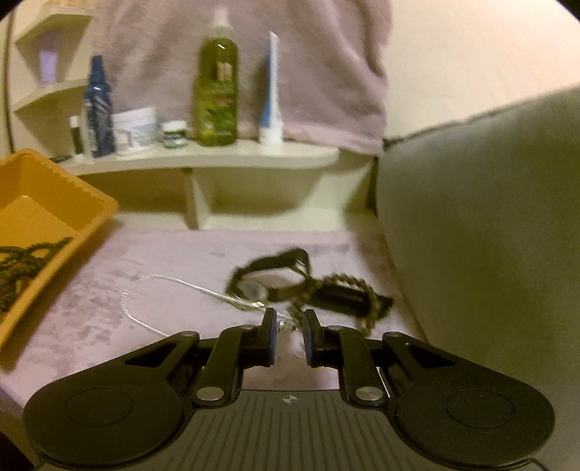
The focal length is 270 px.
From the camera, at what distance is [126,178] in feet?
1.184

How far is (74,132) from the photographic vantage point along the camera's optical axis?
11.15 inches

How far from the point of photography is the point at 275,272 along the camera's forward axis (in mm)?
259

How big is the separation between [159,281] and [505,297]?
28.1 cm

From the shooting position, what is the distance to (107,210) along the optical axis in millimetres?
273

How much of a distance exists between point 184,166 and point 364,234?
22.5cm

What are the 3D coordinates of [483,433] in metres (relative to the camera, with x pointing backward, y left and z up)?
(-0.034, -0.039, -0.038)

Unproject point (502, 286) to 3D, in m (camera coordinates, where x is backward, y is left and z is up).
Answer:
(-0.124, -0.128, -0.023)

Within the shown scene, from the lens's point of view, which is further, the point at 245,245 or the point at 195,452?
the point at 245,245

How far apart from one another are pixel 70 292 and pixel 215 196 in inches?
9.20

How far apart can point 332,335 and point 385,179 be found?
25.3 cm

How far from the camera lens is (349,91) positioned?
11.18 inches

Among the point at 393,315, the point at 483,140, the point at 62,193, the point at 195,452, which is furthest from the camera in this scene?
the point at 62,193

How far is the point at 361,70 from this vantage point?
0.266 metres

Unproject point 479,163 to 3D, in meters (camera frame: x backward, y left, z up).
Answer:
(-0.153, -0.138, 0.061)

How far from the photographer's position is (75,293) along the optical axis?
0.686 ft

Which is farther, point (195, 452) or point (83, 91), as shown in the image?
point (83, 91)

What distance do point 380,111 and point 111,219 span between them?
0.403 m

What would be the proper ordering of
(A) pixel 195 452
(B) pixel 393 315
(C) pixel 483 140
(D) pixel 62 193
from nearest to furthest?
(A) pixel 195 452 → (C) pixel 483 140 → (B) pixel 393 315 → (D) pixel 62 193

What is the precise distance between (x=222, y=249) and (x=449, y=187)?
230mm

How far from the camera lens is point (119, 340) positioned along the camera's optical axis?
17.7 cm

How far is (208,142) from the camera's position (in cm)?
29.0

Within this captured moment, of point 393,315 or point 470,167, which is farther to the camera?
point 393,315
